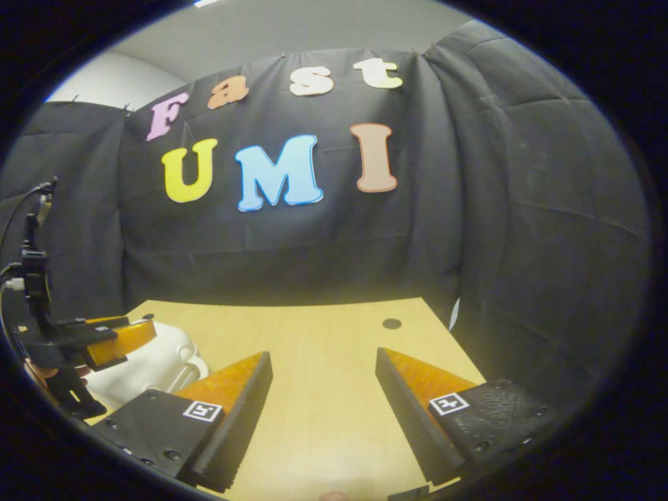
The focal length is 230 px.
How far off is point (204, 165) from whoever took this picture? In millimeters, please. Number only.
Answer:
782
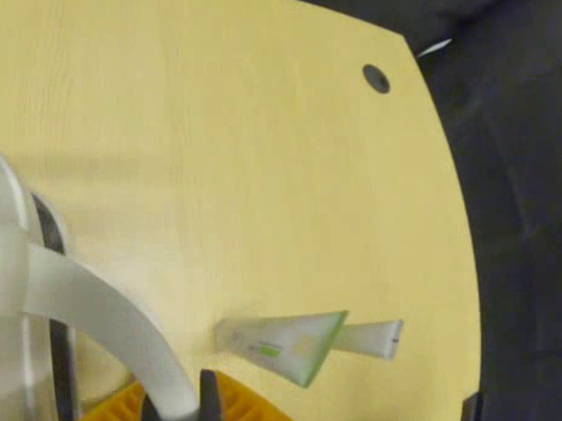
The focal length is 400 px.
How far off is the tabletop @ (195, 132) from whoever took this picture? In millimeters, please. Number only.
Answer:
470
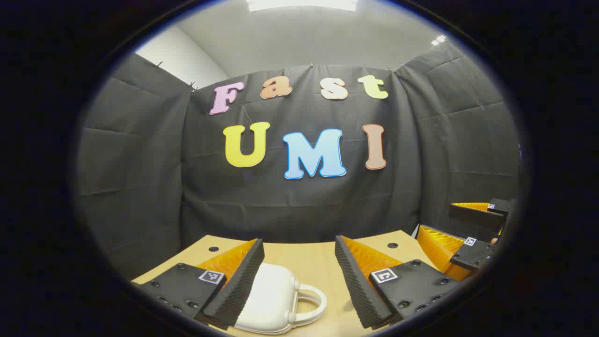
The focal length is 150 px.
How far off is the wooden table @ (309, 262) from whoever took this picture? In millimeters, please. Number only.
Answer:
585
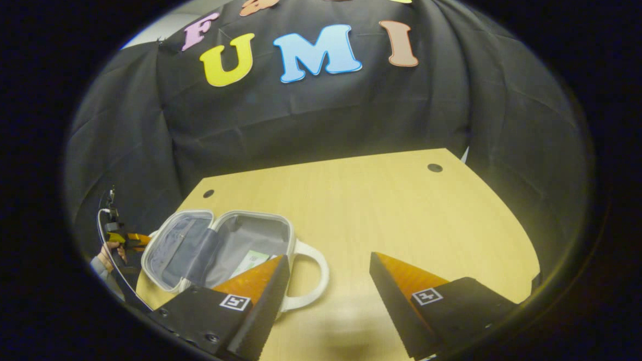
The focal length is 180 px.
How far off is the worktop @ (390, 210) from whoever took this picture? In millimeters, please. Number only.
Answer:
405
